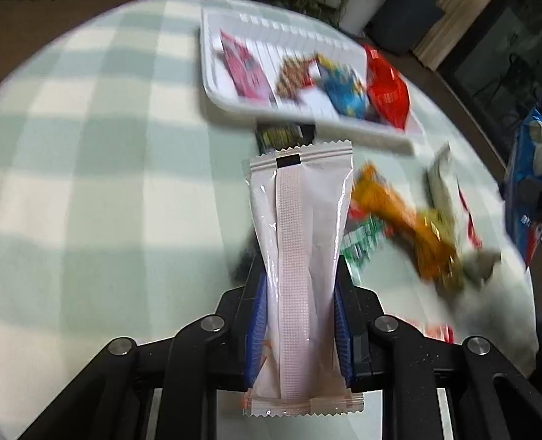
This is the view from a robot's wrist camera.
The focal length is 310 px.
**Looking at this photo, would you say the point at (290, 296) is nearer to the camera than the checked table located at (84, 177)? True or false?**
True

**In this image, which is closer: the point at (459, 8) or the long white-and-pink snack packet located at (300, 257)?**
The long white-and-pink snack packet located at (300, 257)

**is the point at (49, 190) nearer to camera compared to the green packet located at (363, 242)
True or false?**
True

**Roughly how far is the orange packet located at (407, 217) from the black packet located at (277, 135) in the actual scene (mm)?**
~131 mm

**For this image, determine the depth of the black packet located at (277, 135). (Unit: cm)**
~24.8 cm

